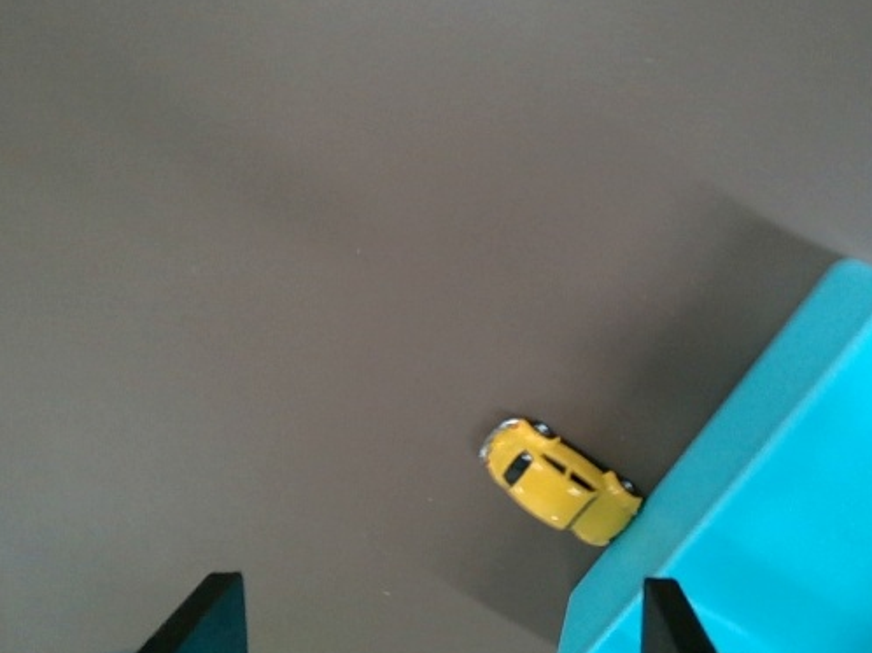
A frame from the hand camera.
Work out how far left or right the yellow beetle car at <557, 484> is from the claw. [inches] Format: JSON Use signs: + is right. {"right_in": 2.1}
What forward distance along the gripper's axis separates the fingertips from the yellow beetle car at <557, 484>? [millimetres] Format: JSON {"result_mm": 265}
